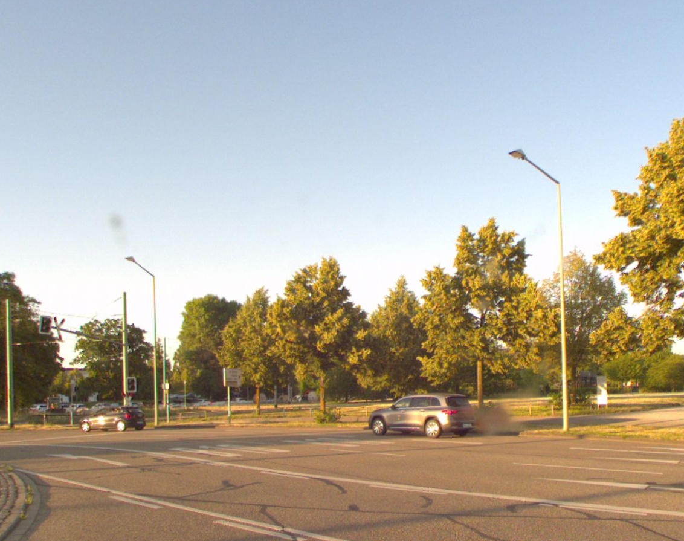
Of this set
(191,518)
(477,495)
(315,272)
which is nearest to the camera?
(191,518)

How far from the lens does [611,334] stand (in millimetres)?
21071

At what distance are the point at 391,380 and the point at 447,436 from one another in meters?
17.4

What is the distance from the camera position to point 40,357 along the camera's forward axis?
6008 centimetres

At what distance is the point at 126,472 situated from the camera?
1192 centimetres

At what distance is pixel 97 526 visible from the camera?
658 centimetres

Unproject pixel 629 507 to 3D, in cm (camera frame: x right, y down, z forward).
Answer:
(385, 309, 731)

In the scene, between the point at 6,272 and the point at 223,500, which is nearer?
the point at 223,500

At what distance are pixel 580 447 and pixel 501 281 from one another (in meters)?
11.0

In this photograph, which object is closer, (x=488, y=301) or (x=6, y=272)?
(x=488, y=301)

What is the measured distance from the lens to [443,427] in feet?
67.5

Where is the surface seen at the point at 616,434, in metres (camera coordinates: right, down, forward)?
(9.24, 5.40, 18.90)

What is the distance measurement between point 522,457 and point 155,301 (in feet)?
97.0

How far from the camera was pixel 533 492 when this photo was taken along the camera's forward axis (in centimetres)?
856

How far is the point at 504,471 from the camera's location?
36.5 feet

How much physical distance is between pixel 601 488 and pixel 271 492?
5.30 m

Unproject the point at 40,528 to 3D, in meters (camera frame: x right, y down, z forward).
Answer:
(-3.55, 2.96, 6.49)

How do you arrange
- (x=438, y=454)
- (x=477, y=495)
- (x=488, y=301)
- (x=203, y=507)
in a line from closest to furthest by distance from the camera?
(x=203, y=507) → (x=477, y=495) → (x=438, y=454) → (x=488, y=301)

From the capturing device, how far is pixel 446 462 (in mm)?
12855

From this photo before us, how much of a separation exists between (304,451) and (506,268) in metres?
15.6

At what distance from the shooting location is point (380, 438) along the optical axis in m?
20.9

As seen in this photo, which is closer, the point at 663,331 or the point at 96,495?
the point at 96,495

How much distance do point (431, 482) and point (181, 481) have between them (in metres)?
4.60
